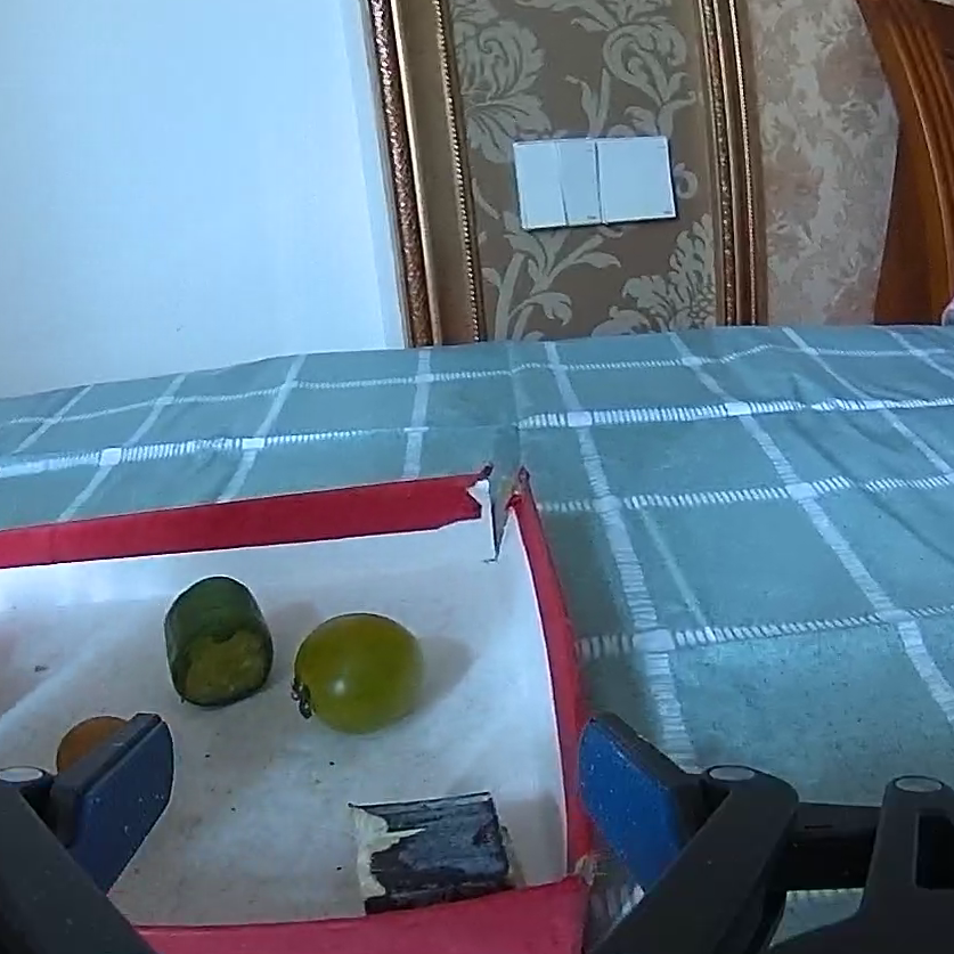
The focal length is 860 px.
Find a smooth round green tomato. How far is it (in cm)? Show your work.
Position in the image: (357, 663)
Edge pixels: (294, 673), (422, 673)
Apparent span = 422 − 294 = 128 px
Real span ≈ 3.6 cm
Distance = focal length × real span ÷ apparent span = 860 × 3.6 ÷ 128 = 24.2 cm
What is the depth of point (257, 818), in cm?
21.9
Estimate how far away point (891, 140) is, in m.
0.88
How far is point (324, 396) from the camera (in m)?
0.54
